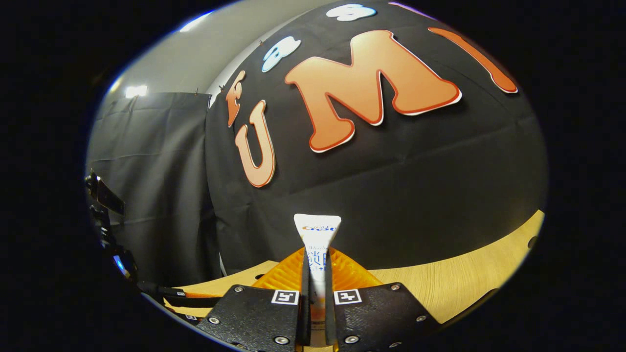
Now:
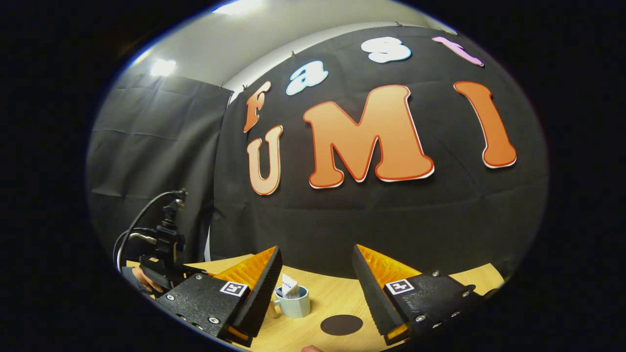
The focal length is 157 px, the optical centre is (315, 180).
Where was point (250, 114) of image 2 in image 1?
[230, 106]
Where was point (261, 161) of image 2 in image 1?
[252, 148]
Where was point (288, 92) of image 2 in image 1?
[264, 70]
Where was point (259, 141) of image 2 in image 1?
[244, 127]
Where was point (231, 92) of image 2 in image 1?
[208, 95]
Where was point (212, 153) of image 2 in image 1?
[200, 158]
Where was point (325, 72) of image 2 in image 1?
[298, 41]
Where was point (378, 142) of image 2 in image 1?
[382, 76]
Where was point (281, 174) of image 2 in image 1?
[275, 152]
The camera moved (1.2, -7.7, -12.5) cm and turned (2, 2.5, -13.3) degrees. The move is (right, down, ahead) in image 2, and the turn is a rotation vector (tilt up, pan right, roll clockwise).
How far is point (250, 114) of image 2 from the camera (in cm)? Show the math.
In image 1: (230, 106)
Lens distortion: too large to triangulate
Depth ≈ 79.4 cm
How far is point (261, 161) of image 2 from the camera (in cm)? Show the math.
In image 1: (252, 148)
Lens distortion: too large to triangulate
Depth ≈ 65.1 cm
